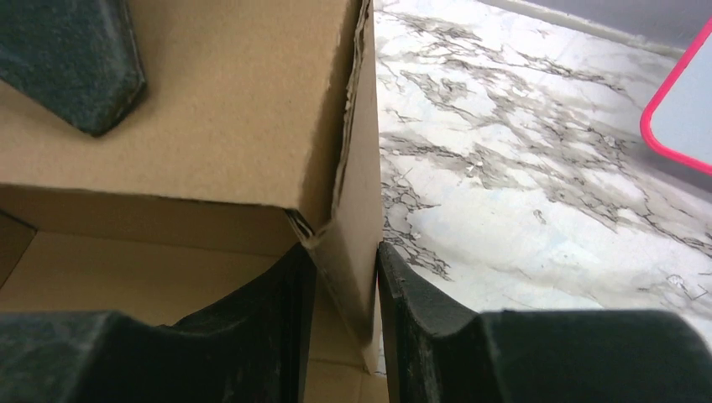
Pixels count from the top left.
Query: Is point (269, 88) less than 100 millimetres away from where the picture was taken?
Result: Yes.
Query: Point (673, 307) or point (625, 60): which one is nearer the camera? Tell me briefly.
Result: point (673, 307)
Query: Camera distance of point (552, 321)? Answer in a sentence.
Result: It's 32 millimetres away.
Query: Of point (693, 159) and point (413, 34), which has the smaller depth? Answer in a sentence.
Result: Point (693, 159) is the nearer one.
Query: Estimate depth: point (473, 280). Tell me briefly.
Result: 231 millimetres from the camera.
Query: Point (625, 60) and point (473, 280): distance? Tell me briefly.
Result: Straight line: 292 millimetres.
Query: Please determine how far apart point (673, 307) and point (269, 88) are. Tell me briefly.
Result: About 262 millimetres, straight-line.
